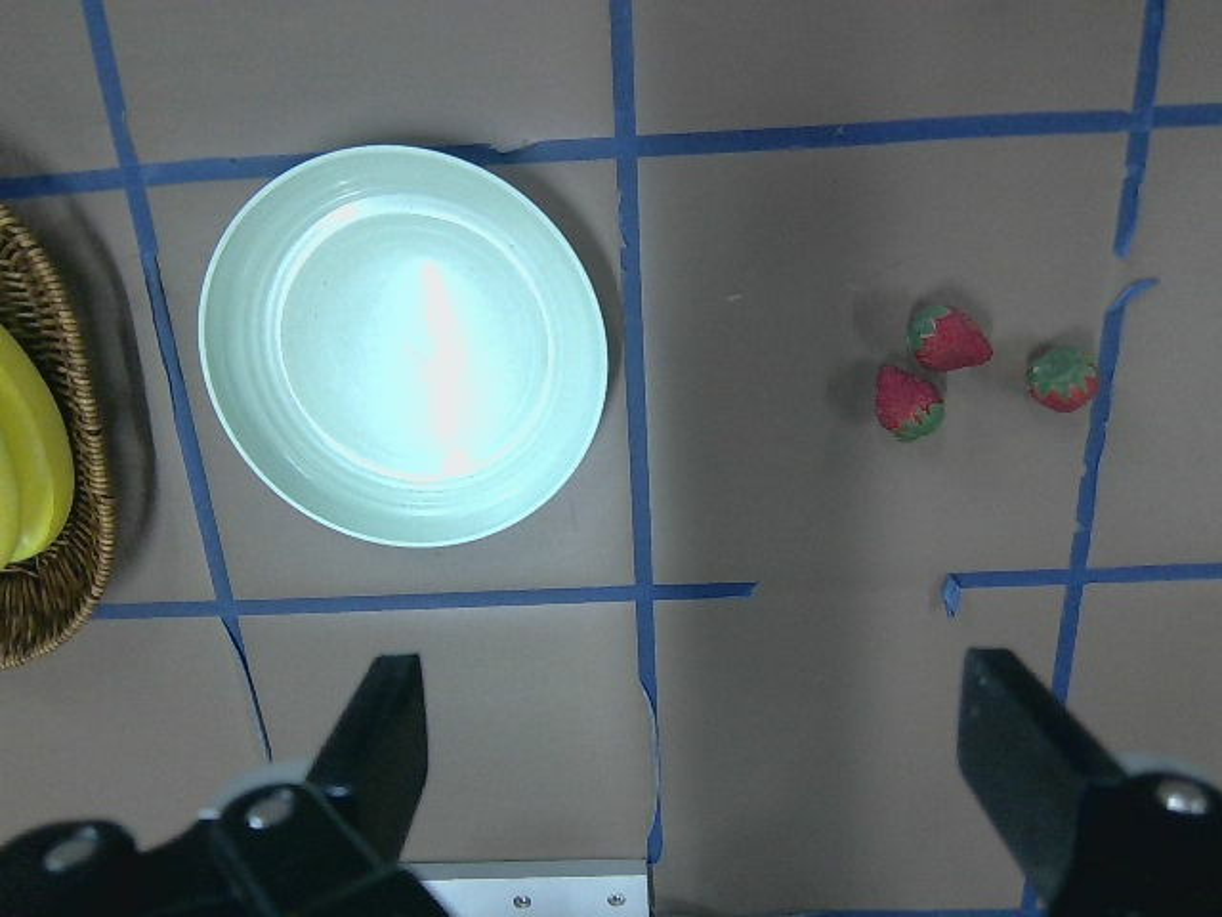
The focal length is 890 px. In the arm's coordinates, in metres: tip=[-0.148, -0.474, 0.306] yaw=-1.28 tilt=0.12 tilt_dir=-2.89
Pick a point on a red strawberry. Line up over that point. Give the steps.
Red strawberry: at (909, 409)
Where the gripper would land: (664, 336)
Gap right in the image ≈ 0.118 m
Gap up in the image ≈ -0.032 m
Image right, in the arm's axes = (cos(yaw), sin(yaw)) = (cos(-1.28), sin(-1.28)) = (0.287, -0.958)
Image up, in the arm's axes = (-sin(yaw), cos(yaw)) = (0.958, 0.287)
Move = gap right × image right + gap up × image up = 0.118 × (0.287, -0.958) + (-0.032) × (0.958, 0.287) = (0.003, -0.122) m
New position = tip + move = (-0.148, -0.474) + (0.003, -0.122) = (-0.145, -0.596) m
Distance to move = √(0.003² + (-0.122)²) = 0.122 m
Lined up already (within 0.02 m)? 0.122 ≥ 0.02, so no
